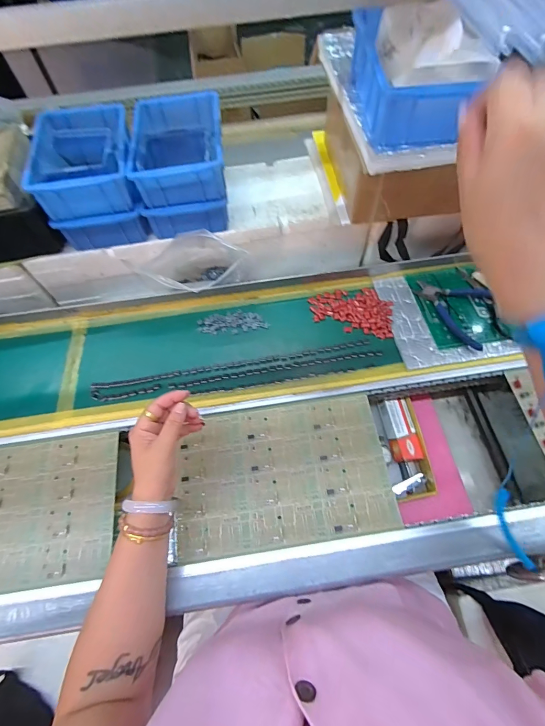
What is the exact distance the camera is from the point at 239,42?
66.96 inches

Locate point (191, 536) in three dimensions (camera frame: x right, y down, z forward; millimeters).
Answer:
(-104, 223, 437)

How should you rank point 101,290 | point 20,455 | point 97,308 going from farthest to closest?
point 101,290 → point 97,308 → point 20,455

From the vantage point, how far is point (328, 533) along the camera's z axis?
0.433 meters

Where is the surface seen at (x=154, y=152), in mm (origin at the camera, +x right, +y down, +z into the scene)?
(-179, -322, 520)

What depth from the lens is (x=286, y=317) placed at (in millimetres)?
571

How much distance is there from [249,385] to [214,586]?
258 millimetres

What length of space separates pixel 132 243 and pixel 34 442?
340mm

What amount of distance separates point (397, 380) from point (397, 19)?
0.439m

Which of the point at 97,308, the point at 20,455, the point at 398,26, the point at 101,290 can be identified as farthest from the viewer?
the point at 101,290

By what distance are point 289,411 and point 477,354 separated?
0.968ft

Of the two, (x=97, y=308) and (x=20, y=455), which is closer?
(x=20, y=455)

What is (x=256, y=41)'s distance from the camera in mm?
1730

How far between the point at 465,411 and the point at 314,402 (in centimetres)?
29.0

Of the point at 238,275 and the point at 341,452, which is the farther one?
the point at 238,275

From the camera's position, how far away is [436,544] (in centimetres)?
41.6

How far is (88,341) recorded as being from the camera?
56.3 cm

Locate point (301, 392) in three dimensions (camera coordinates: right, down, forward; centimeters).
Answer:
(4.4, 4.4, 51.0)

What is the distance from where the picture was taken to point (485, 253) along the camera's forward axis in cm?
21.2

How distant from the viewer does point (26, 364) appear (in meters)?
0.559

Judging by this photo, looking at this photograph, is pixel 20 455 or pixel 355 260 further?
pixel 355 260

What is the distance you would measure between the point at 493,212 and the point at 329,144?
1.704ft

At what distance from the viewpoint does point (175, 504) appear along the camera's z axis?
393 mm
